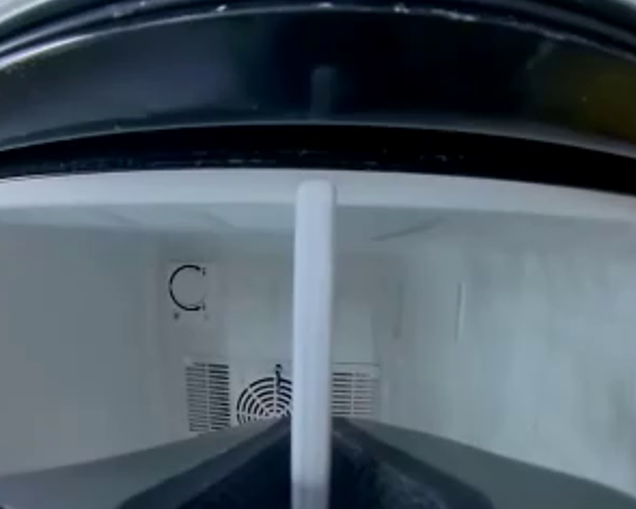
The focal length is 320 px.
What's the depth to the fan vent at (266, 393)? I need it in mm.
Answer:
approximately 302 millimetres
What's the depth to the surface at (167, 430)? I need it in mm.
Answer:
approximately 311 millimetres
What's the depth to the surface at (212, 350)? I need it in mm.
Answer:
approximately 308 millimetres
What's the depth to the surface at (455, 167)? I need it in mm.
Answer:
approximately 89 millimetres
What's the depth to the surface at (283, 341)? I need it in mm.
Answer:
approximately 304 millimetres
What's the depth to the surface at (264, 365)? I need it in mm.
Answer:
approximately 305 millimetres
